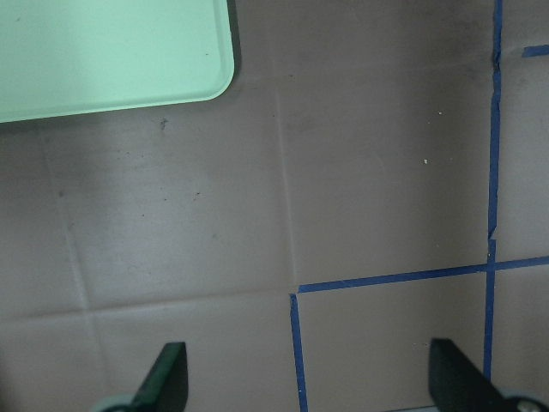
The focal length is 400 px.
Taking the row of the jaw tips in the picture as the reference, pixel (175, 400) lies below it.
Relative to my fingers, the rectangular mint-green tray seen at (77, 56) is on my left.
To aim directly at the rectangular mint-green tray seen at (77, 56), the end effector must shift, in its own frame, up.
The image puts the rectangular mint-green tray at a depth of 39.3 cm.
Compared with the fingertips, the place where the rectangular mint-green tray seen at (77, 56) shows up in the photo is higher.
